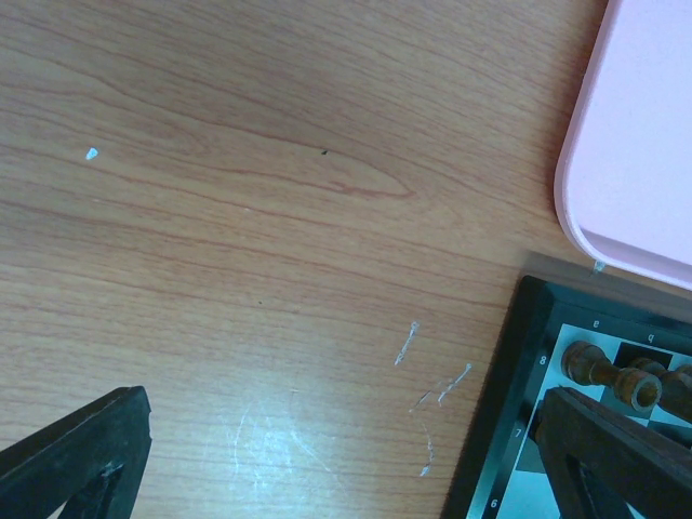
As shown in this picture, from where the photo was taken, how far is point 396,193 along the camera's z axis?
0.16m

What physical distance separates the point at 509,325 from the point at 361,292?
0.07 metres

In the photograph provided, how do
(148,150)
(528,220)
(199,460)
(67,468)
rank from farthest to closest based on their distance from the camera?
(528,220)
(199,460)
(148,150)
(67,468)

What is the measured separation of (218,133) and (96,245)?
53 millimetres

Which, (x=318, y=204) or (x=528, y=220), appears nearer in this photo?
(x=318, y=204)

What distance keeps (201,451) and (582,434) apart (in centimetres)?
12.8

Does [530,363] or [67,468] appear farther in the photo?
[530,363]

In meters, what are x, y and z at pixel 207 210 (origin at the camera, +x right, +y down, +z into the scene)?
(-0.045, -0.017, 0.142)

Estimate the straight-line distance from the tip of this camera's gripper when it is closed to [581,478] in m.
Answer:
0.05

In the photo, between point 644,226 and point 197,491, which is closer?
point 197,491

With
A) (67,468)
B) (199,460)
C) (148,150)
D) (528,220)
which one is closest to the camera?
(67,468)

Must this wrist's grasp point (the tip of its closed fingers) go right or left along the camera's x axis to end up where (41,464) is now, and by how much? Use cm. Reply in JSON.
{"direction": "left", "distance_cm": 4.6}

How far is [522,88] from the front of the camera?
0.17 m

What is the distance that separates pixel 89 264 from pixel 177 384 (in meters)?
0.05

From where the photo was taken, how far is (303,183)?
14.9cm

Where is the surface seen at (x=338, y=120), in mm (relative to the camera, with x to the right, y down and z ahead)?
(-1, -50, 149)

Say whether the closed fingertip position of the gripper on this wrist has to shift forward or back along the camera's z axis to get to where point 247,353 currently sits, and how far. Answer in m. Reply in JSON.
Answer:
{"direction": "forward", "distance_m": 0.058}

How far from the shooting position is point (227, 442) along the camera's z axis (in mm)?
156

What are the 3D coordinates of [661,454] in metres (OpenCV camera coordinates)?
(0.047, 0.029, 0.062)

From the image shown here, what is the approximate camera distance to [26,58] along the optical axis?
4.81 inches

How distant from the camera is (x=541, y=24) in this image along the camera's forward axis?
163mm

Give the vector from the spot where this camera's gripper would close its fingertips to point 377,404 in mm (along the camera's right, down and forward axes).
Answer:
(14, 23, 75)

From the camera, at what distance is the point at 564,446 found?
0.08 m

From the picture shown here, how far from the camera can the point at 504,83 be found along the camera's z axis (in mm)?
163

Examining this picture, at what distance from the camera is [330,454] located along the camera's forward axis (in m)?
0.17

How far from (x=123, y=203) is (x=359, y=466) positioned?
0.439ft

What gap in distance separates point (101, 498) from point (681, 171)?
24.5 centimetres
